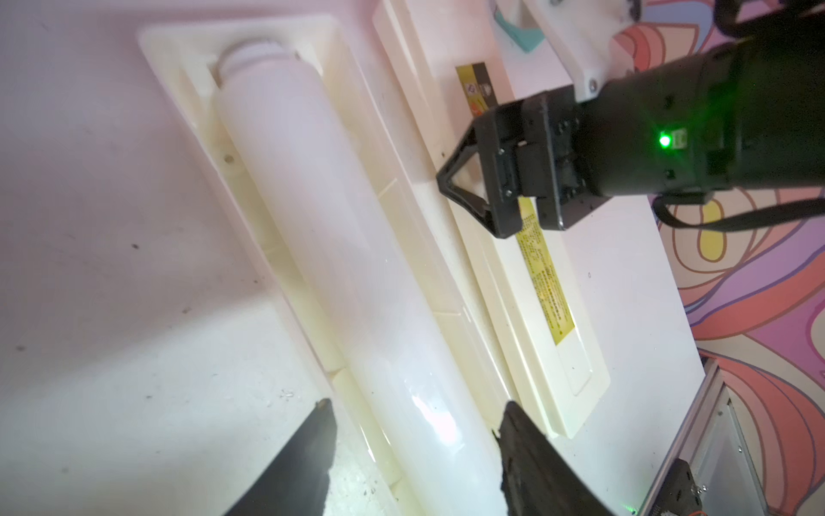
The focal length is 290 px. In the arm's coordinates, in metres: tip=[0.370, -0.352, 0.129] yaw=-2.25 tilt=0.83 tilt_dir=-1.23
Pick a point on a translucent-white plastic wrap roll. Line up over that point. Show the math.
Translucent-white plastic wrap roll: at (334, 246)
Spot straight below the gripper: (331, 369)
Offset right in the image ≈ -0.016 m
Offset up in the image ≈ 0.064 m
Image right, in the arm's axes = (cos(yaw), sin(yaw)) = (cos(-2.25), sin(-2.25)) = (-0.628, -0.778)
Image up, in the arm's axes = (-sin(yaw), cos(yaw)) = (0.778, -0.628)
Move = offset right * image right + offset up * image up = -0.016 * (-0.628, -0.778) + 0.064 * (0.778, -0.628) = (0.060, -0.028) m
Target = tip + move = (0.370, -0.352) + (0.060, -0.028) = (0.430, -0.380) m
Length of the move = sqrt(0.060^2 + (-0.028)^2) = 0.066 m
Lined up before moving (within 0.02 m)? 0.066 >= 0.02, so no
